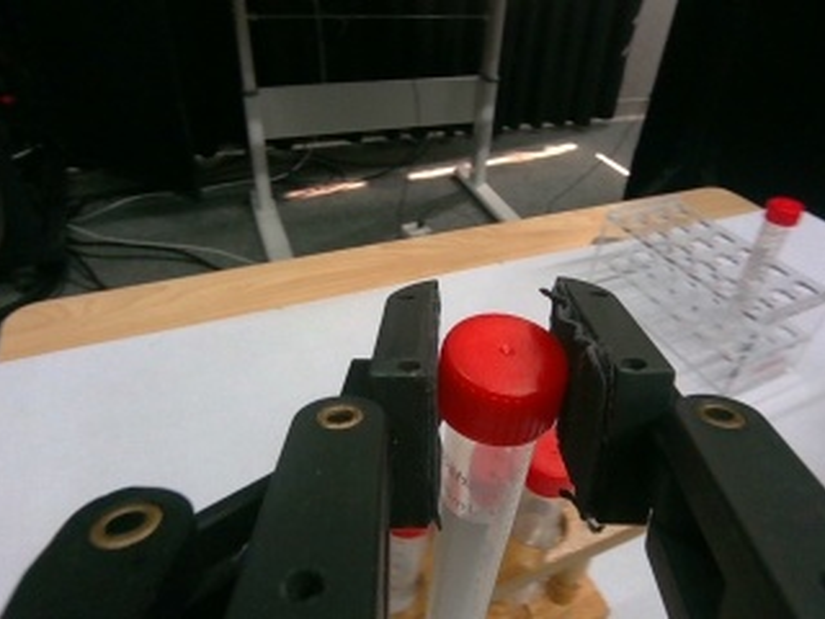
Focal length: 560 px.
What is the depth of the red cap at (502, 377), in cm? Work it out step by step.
Actual size ≈ 2.1 cm
Opposite edges: (502, 315), (502, 444)
Size in pixels = 444 - 315 = 129 px
Distance from the camera = focal length × actual size / size in pixels = 560 × 2.1 / 129 = 9.1 cm
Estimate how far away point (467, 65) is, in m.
2.20
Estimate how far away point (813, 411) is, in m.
0.39
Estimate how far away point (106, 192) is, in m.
1.84
